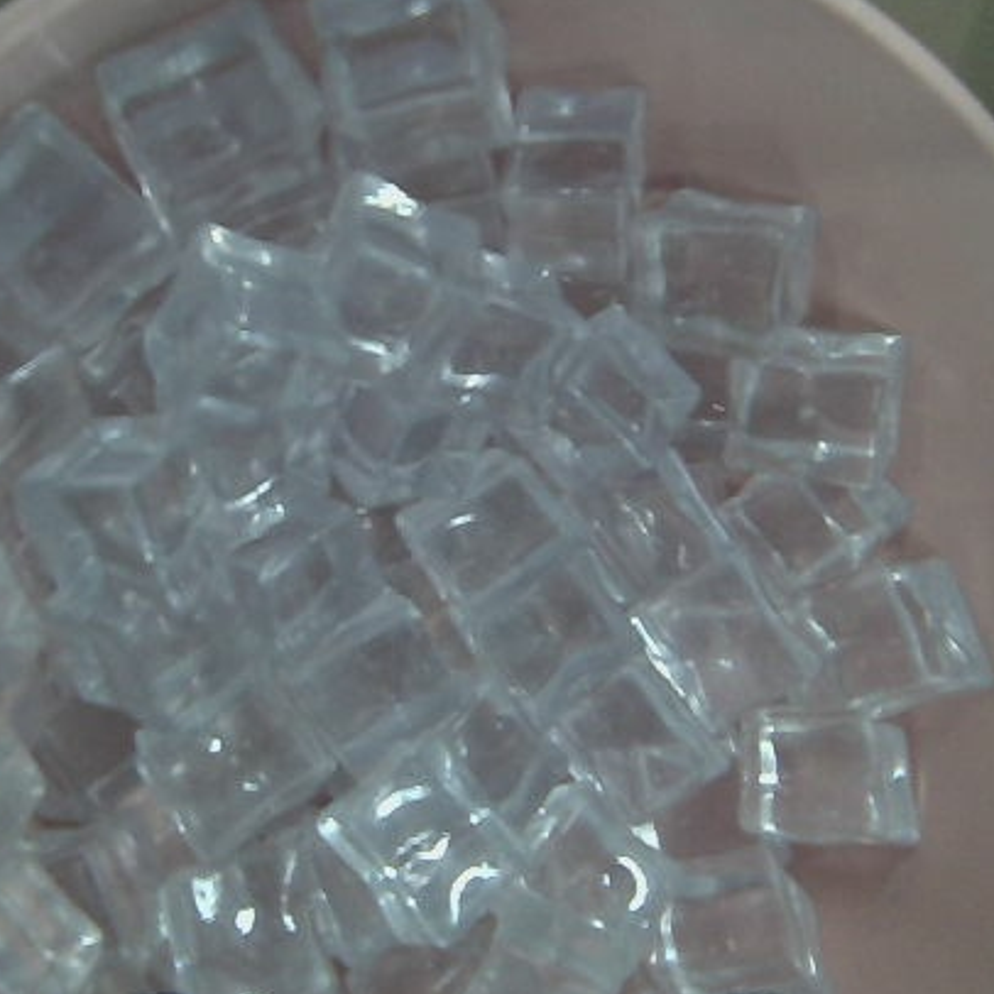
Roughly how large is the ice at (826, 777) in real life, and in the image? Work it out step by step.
Physical span: about 2.8 cm
Edge pixels: (743, 777), (909, 777)
Apparent span = 909 - 743 = 166 px
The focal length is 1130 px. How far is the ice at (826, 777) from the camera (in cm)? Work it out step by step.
Distance from the camera = focal length * physical span / apparent span = 1130 * 2.8 / 166 = 19.1 cm
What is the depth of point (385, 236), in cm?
17.2
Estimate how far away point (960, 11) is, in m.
0.272
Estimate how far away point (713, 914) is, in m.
0.196
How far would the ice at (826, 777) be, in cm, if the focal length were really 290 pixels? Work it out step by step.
Distance from the camera = focal length * physical span / apparent span = 290 * 2.8 / 166 = 4.9 cm
